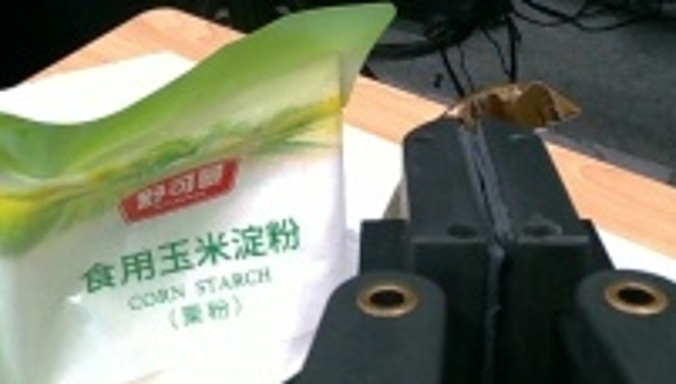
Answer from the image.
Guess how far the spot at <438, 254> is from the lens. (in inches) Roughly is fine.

Depth: 3 in.

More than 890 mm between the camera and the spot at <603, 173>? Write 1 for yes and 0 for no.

0

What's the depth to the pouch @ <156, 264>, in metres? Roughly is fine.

Roughly 0.25 m.

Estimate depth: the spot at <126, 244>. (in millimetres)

Roughly 243 mm from the viewpoint.

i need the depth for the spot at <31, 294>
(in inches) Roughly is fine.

Depth: 9 in.

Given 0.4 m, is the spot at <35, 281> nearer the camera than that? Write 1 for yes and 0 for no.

1

